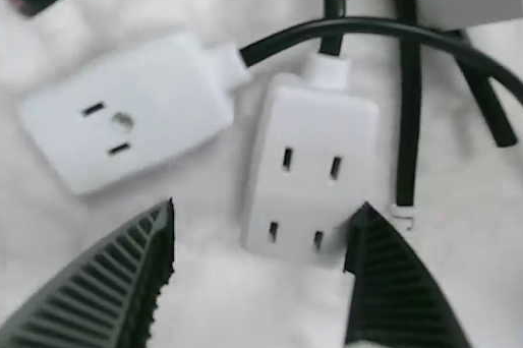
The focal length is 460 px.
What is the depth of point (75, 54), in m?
0.133
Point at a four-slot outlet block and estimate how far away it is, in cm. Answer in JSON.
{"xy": [307, 168], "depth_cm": 12.3}
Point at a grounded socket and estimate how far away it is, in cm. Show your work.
Pixel: (125, 111)
Opposite edges: (42, 155), (238, 57)
Size in pixels = sqrt((238 - 42)^2 + (155 - 57)^2) = 219 px
True size: about 5.9 cm
Depth = focal length * true size / size in pixels = 460 * 5.9 / 219 = 12.4 cm
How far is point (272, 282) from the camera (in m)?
0.159
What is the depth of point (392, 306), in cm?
9.1
